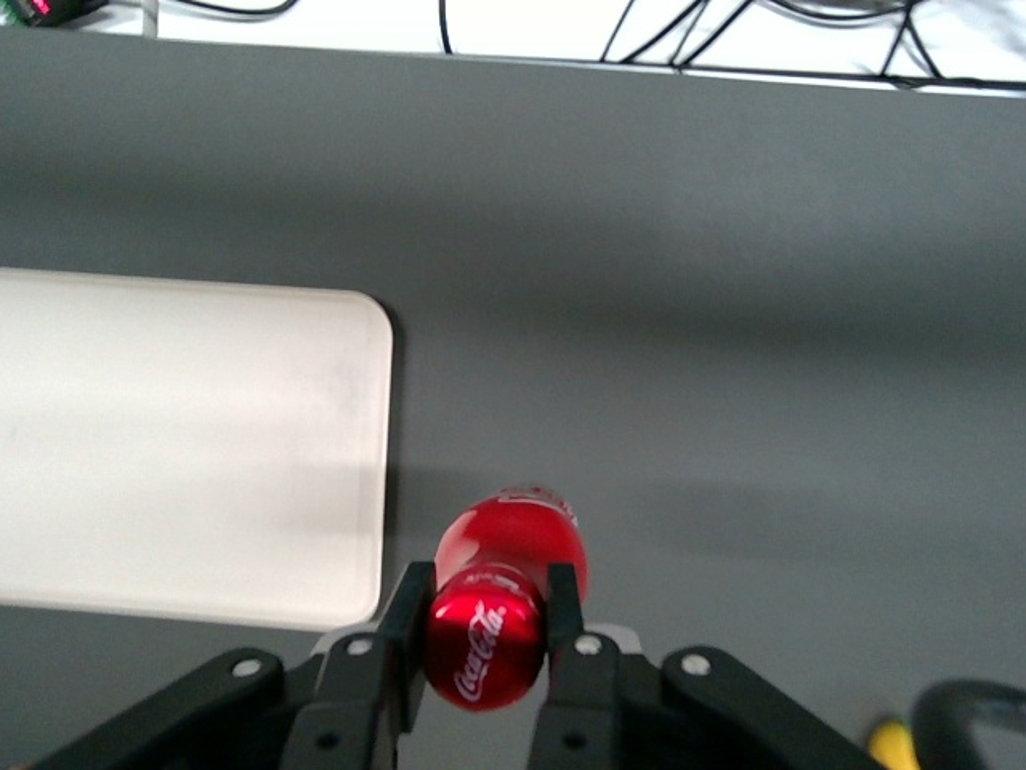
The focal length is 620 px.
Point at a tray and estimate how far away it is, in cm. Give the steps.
Pixel: (178, 448)
Endpoints: (177, 617), (200, 283)
Size in the image = sqrt((200 - 177)^2 + (617 - 283)^2) = 335 px
Actual size ≈ 27.1 cm
Depth = focal length * actual size / size in the image = 620 * 27.1 / 335 = 50.2 cm
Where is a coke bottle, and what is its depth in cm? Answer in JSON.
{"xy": [500, 594], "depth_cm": 13.2}
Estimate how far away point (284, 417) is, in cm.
48.6
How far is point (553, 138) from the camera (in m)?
0.464
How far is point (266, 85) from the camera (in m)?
0.467
